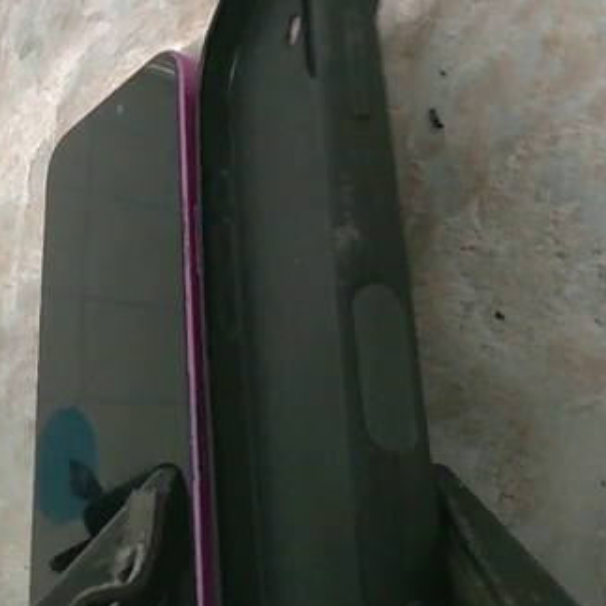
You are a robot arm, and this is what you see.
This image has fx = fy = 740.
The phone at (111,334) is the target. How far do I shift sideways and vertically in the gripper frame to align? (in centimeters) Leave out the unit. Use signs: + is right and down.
-4.5, 2.4
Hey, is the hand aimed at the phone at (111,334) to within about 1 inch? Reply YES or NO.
NO
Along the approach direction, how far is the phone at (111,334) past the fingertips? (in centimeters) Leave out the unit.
7.7
